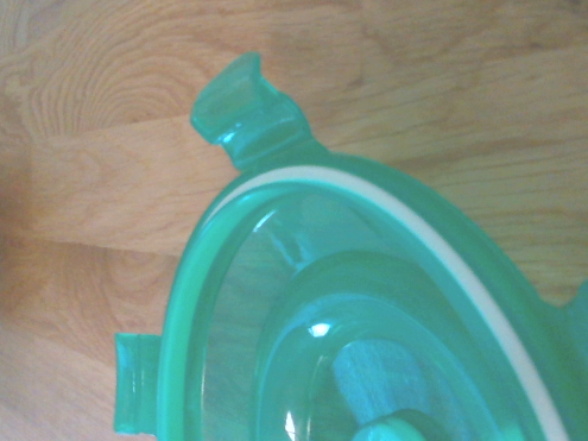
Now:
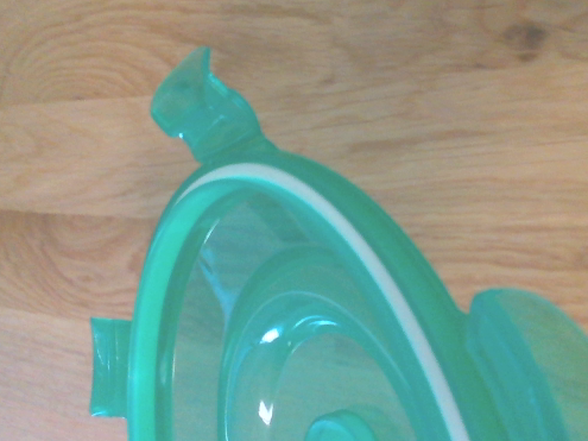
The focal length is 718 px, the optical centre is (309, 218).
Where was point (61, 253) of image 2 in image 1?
[114, 291]
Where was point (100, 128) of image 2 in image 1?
[150, 153]
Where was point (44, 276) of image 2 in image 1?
[100, 315]
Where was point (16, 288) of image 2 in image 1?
[79, 326]
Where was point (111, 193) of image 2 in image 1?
[155, 225]
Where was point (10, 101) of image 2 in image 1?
[85, 128]
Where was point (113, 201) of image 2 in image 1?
[157, 234]
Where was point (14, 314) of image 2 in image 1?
[76, 354]
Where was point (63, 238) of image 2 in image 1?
[116, 274]
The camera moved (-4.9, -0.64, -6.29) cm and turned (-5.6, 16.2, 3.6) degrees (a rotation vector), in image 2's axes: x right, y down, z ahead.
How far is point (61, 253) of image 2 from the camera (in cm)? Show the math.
Match in image 1: (114, 291)
Lens distortion: small
With the camera's turn undone = (114, 291) rotated by (5.6, -16.2, -3.6) degrees = (-123, 245)
Disparity in x = -123 - 61 = -184 px
Pixels from centre = -123 - 309 = -432 px
Depth = (focal length · move right - pixels from centre · move ahead) / disparity = (718 · (-4.9) - (-432) · (-6.29)) / (-184) = (-3518.2 - 2717.28) / (-184) = -6235.48 / (-184) = 33.9 cm
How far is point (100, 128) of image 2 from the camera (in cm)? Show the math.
Match in image 1: (150, 153)
Lens distortion: small
With the camera's turn undone = (150, 153) rotated by (5.6, -16.2, -3.6) degrees = (-95, 88)
Disparity in x = -95 - 100 = -195 px
Pixels from centre = -95 - 309 = -404 px
Depth = (focal length · move right - pixels from centre · move ahead) / disparity = (718 · (-4.9) - (-404) · (-6.29)) / (-195) = (-3518.2 - 2541.16) / (-195) = -6059.36 / (-195) = 31.1 cm
